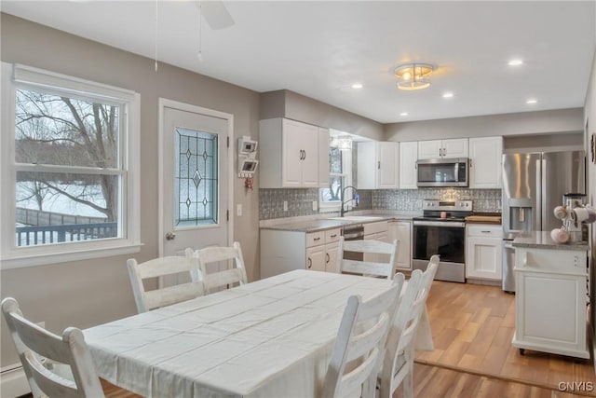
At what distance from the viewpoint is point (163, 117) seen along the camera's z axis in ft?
11.4

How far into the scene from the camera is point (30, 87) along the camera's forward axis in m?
2.65

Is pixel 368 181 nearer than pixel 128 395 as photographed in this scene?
No

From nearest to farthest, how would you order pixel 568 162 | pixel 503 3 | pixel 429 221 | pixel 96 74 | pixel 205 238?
1. pixel 503 3
2. pixel 96 74
3. pixel 205 238
4. pixel 568 162
5. pixel 429 221

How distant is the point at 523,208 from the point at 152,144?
442 centimetres

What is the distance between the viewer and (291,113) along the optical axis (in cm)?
450

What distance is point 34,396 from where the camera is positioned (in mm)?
1323

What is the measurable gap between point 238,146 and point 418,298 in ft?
9.17

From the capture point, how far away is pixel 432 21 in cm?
263

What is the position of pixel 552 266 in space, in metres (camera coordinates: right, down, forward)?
(1.92, 0.51, 3.12)

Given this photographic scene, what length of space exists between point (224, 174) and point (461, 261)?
3.62m

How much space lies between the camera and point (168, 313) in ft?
5.96

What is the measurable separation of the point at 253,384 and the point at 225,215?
2996 mm

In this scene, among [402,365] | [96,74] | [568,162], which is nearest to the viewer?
[402,365]

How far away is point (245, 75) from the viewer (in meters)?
3.85

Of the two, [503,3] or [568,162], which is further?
[568,162]

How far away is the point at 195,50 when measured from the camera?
3.20 m

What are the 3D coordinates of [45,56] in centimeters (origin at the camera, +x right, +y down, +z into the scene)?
(-165, -93, 270)

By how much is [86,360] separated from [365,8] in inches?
89.7

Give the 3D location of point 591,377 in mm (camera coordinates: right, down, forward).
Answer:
(2010, 1217, 2830)

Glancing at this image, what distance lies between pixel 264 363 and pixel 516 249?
8.80 ft

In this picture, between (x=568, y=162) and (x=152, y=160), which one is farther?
(x=568, y=162)

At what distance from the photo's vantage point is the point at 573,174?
191 inches
